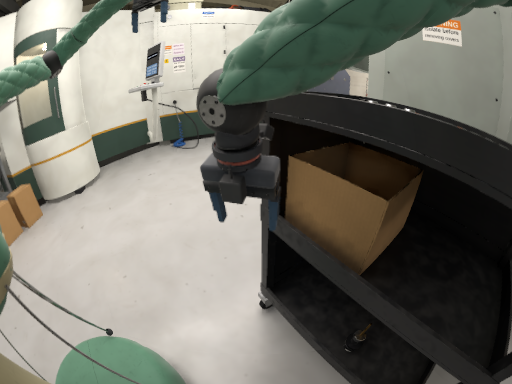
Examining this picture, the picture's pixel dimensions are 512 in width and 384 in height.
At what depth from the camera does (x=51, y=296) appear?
71.4cm

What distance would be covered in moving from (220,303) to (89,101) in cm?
313.9

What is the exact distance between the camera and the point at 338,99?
0.926 ft

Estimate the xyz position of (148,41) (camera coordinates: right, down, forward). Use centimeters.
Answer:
(-174.7, -244.6, 241.3)

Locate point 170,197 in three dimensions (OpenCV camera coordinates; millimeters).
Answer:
(-781, 50, 1778)

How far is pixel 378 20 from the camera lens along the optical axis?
0.311 feet

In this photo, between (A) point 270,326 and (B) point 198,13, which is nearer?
(A) point 270,326

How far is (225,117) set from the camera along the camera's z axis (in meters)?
0.21

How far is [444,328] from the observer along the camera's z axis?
232 mm

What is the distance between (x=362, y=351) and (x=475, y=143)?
29.06 inches

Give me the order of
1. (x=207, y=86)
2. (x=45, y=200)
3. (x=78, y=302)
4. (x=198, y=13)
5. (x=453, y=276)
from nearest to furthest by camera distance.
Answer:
1. (x=207, y=86)
2. (x=453, y=276)
3. (x=78, y=302)
4. (x=45, y=200)
5. (x=198, y=13)

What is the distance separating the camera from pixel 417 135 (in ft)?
0.64

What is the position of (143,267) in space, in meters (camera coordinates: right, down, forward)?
(-0.674, 0.453, 1.057)

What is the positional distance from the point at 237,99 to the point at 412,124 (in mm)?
215

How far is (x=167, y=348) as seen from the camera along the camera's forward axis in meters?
0.65

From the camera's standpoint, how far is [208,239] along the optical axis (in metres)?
1.30

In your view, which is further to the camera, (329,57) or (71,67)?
(71,67)

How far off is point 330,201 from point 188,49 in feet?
11.55

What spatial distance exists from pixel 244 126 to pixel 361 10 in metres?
0.17

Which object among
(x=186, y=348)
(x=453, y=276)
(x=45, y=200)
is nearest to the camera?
(x=453, y=276)

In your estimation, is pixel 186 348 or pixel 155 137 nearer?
pixel 186 348

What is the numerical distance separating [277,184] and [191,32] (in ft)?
11.90

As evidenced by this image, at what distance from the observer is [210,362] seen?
2.038 feet
